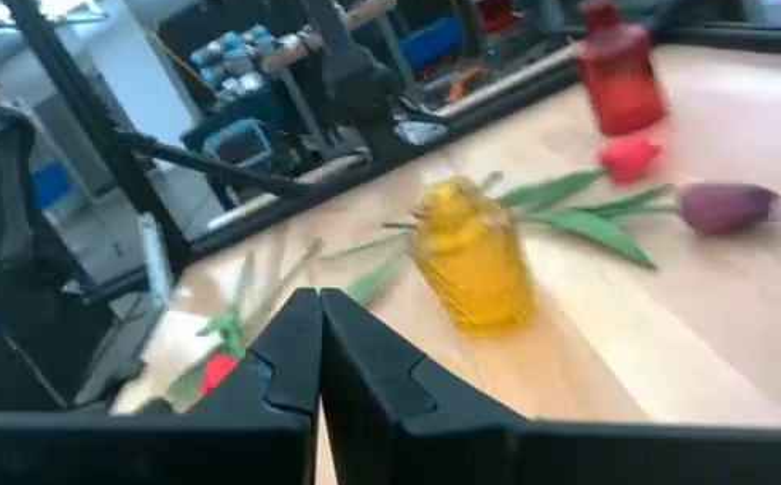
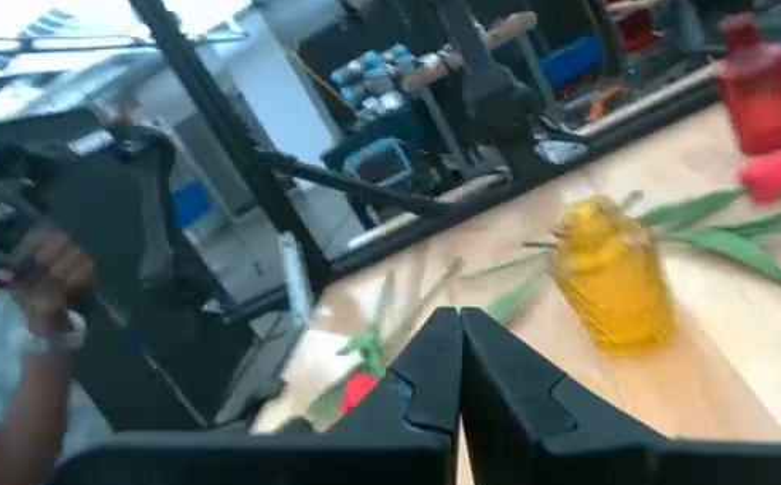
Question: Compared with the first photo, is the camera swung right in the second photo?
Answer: no

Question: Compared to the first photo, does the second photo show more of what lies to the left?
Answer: yes

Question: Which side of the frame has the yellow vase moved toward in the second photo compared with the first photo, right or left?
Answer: right

